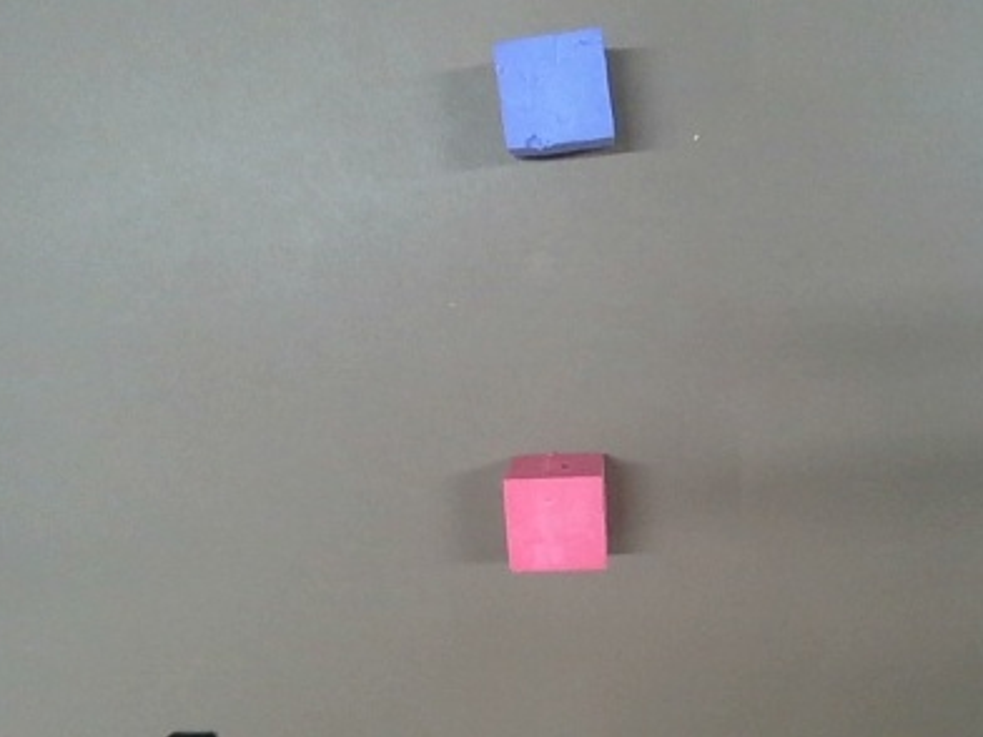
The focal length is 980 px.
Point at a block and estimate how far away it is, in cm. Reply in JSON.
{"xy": [547, 73], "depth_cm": 53.7}
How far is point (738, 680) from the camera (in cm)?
66.9
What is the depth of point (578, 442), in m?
0.640
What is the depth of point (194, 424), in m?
0.647
